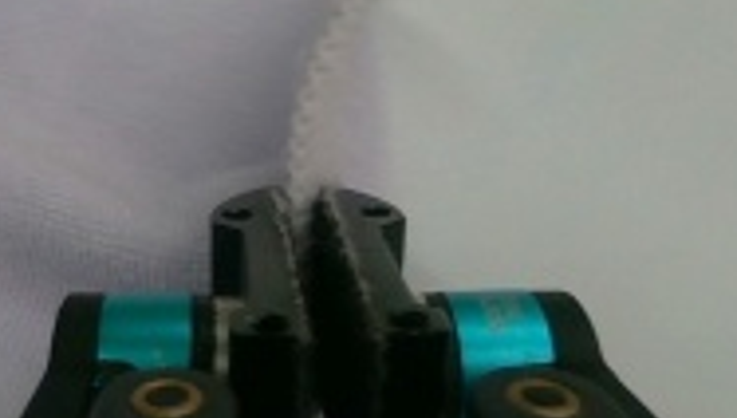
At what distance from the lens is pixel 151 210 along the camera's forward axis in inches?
5.35

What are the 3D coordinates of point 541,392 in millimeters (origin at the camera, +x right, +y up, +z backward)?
(14, -15, -74)

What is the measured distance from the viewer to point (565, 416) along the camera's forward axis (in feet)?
0.232

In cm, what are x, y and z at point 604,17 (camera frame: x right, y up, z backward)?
(4.2, 3.5, -16.7)

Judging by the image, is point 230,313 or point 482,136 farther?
point 482,136

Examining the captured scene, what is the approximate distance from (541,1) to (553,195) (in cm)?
3.9

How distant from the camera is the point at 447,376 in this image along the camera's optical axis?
81mm

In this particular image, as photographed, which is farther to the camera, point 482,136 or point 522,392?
point 482,136

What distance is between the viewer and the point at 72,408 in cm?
7.1

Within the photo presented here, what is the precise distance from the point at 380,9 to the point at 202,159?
42 mm

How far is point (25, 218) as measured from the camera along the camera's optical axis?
0.128 m

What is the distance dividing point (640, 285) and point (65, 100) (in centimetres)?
9.8

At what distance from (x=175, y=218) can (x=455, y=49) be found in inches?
2.32

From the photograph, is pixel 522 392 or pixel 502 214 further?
pixel 502 214

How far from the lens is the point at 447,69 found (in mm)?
154

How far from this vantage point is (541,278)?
143 millimetres

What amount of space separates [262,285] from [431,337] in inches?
0.72

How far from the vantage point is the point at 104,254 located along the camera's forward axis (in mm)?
131

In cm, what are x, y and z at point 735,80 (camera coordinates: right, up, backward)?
(6.3, 2.2, -16.5)

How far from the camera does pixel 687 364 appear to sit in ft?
0.455

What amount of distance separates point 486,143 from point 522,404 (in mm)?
85
